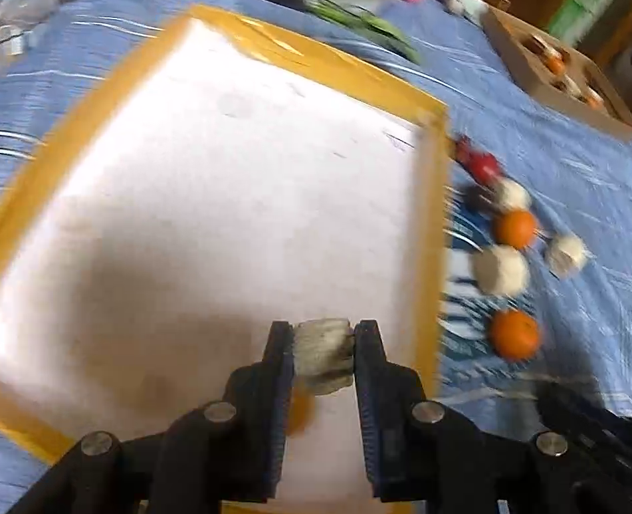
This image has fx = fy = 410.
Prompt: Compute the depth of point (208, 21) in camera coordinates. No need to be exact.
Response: Looks like 0.28 m.

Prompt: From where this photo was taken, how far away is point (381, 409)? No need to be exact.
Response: About 0.08 m from the camera.

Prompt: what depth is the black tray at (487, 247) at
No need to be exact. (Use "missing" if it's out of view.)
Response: missing

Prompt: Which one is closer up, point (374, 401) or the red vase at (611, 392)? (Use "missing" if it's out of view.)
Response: missing

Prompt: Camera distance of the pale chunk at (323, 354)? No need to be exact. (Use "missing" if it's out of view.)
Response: Close to 0.12 m.

